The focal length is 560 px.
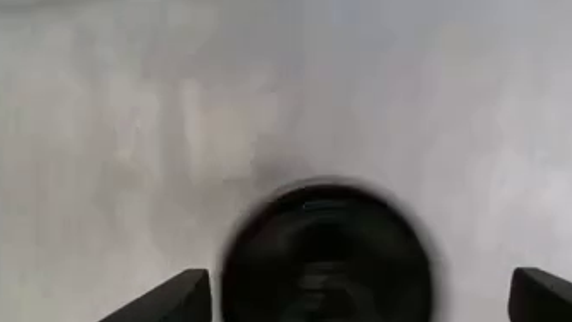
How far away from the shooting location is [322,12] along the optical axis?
29.0 centimetres

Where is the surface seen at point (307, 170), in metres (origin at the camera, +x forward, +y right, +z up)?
(0.289, 0.011, -0.005)

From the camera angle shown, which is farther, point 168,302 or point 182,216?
point 182,216

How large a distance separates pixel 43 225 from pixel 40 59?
0.273 ft

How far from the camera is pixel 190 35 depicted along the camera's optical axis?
28.8cm

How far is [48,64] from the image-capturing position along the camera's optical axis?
28.7 centimetres

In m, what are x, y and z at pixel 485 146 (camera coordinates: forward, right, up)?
(0.291, 0.106, 0.008)

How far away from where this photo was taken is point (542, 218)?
292mm

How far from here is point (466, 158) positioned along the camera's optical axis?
0.291 meters

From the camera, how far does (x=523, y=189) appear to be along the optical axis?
0.291 meters

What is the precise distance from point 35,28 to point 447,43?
20.9cm

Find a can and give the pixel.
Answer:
[327,295]

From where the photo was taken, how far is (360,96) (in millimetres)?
290

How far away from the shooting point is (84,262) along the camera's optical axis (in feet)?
0.942

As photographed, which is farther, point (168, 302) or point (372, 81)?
point (372, 81)

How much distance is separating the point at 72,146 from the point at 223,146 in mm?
76

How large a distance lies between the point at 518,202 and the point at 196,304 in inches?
9.46
